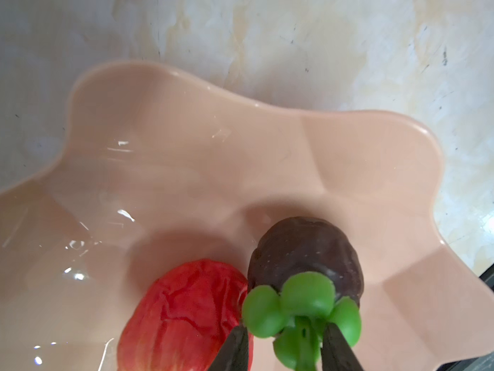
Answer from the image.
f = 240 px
**Question:** In this gripper-camera view, which is closer to the fingertips: the peach-pink fruit bowl seen at (195,166) or the dark mangosteen seen at (302,251)?
Options: the dark mangosteen | the peach-pink fruit bowl
**Answer:** the dark mangosteen

**Question:** Given a maximum fingertip travel of 9 cm, is the red apple seen at (177,333) within reach of the gripper?
Options: Yes | No
**Answer:** Yes

